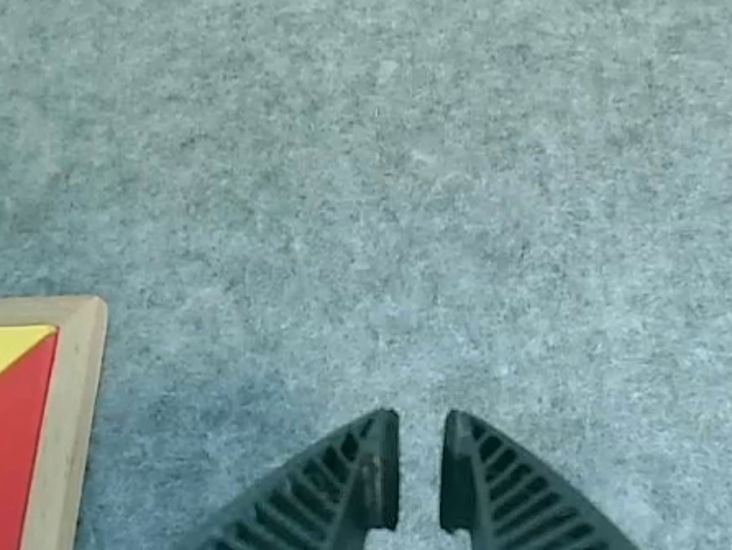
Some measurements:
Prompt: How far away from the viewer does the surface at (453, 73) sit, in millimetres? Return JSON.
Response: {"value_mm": 257}

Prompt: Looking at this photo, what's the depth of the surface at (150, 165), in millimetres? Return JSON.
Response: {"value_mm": 248}

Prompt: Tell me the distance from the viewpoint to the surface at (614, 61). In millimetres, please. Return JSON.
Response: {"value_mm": 254}

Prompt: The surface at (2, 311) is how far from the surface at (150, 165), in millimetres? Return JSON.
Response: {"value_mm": 63}

